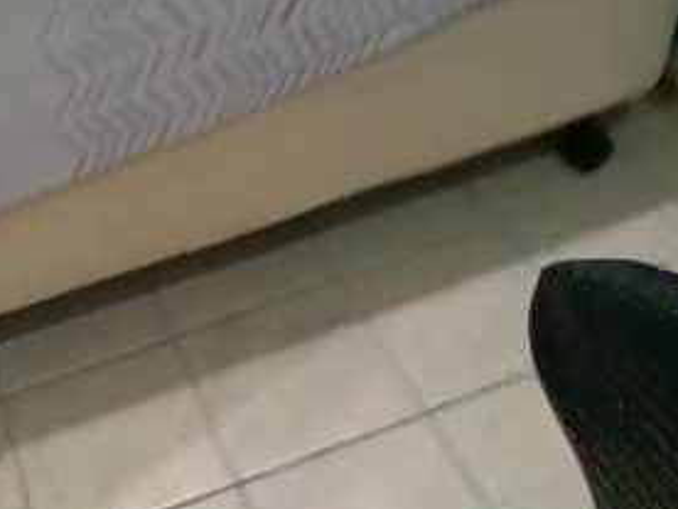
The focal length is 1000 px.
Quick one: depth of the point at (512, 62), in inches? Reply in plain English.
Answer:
Depth: 38.2 inches.
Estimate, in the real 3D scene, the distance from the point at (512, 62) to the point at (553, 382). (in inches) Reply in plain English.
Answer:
Looks like 35.3 inches.
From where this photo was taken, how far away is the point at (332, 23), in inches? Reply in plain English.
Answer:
Somewhere near 33.0 inches.
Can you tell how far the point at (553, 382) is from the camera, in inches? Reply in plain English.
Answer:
Close to 4.1 inches.
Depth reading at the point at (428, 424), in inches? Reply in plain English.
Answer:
36.0 inches from the camera.
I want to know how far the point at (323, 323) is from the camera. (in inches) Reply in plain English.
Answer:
Its depth is about 39.2 inches.
